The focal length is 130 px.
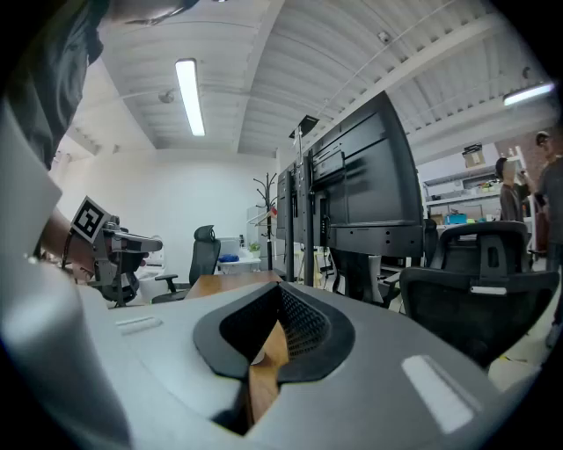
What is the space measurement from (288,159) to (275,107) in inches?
46.36

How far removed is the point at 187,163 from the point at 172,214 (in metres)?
1.11

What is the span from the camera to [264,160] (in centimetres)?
288.4

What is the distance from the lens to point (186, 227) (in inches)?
83.83

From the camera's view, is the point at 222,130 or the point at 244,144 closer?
the point at 222,130

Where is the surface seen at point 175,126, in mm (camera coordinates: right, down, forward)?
(-2066, -1880, 1828)

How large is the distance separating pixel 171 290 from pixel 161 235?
1448 mm

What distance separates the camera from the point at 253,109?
195.6 cm

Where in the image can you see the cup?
[257,359]

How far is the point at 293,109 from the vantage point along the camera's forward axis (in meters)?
2.06

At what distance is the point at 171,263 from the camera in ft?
6.31

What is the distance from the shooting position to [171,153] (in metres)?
2.17

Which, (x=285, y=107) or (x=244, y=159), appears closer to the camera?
(x=285, y=107)

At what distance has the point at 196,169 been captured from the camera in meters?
2.34

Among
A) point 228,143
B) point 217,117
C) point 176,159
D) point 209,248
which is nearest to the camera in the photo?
point 209,248

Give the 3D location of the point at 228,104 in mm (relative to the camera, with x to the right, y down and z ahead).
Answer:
(-902, -2006, 1715)

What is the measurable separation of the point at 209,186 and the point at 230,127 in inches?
49.68

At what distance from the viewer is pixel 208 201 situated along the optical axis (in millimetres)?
2336
